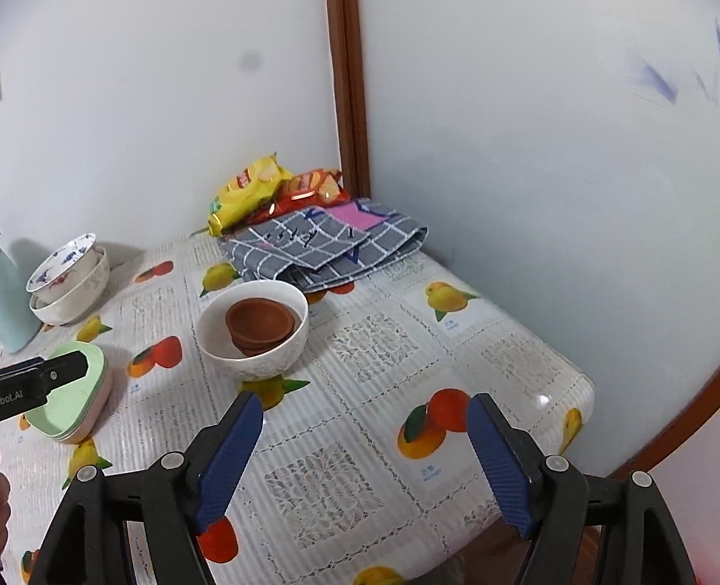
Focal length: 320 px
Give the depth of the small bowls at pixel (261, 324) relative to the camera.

32 cm.

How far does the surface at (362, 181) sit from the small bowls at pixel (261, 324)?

56 cm.

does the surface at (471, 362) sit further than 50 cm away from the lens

No.

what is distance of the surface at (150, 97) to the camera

45 cm.

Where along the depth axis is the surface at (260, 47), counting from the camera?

51 cm.

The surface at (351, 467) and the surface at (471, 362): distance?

16 cm.

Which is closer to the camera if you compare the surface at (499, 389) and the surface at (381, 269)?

The surface at (499, 389).

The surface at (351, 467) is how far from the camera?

24 cm.

